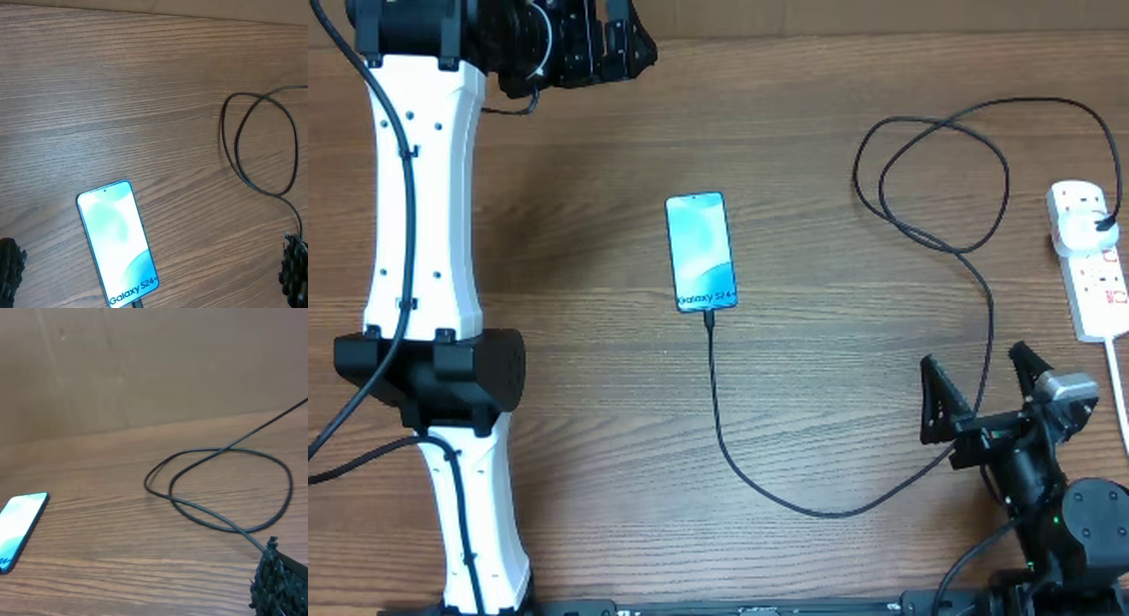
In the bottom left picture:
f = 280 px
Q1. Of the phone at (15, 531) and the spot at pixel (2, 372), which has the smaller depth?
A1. The phone at (15, 531).

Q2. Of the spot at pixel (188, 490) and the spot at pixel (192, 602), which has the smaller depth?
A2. The spot at pixel (192, 602).

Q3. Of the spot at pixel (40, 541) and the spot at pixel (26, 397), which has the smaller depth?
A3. The spot at pixel (40, 541).

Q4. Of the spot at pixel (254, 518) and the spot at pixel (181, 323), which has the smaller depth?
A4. The spot at pixel (254, 518).

